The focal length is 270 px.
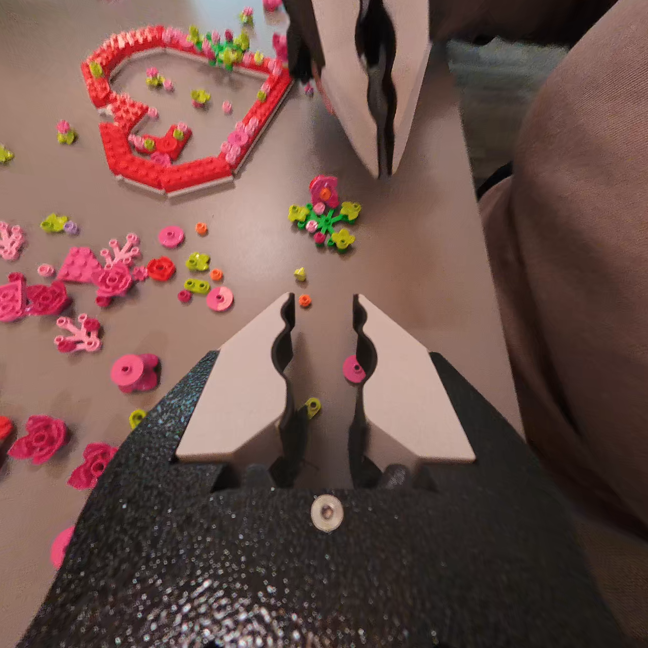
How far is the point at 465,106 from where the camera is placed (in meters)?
1.41

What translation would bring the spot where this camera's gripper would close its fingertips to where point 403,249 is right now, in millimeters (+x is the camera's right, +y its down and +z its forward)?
(55, -37, 37)

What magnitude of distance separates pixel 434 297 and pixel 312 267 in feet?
0.27

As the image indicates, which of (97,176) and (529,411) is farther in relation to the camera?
(97,176)

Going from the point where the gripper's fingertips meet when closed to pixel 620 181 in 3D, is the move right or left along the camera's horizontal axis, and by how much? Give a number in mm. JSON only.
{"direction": "right", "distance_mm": 140}

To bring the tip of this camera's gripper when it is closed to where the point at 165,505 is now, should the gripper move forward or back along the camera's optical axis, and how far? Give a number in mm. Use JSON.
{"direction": "back", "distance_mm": 98}

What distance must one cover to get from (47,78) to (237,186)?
20.9 cm

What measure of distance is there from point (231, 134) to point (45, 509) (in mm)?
254

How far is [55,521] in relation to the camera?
12.9 centimetres

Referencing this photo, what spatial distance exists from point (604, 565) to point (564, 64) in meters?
1.26

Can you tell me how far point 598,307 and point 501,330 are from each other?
0.150 feet

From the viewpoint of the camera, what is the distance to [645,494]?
12.6 cm

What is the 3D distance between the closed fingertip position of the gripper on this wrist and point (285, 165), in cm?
12.8

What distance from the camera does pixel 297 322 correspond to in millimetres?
168

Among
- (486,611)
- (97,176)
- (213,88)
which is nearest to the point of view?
(486,611)

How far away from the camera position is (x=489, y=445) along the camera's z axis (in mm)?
65

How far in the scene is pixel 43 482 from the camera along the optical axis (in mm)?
134

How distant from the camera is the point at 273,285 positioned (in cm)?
17.6

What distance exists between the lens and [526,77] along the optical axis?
151.6 centimetres

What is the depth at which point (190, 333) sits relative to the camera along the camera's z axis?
163 mm

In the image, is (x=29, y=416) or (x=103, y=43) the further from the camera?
(x=103, y=43)

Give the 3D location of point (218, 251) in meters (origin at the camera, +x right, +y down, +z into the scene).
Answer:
(-0.071, -0.049, 0.184)

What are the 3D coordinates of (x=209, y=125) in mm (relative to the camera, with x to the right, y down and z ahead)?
(-95, -164, 224)

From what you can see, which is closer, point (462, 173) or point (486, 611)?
point (486, 611)

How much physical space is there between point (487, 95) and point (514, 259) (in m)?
1.88

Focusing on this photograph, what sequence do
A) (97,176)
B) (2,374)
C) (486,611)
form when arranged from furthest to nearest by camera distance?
(97,176) > (2,374) > (486,611)

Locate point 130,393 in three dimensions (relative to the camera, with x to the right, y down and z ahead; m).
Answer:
(-0.107, 0.038, 0.150)
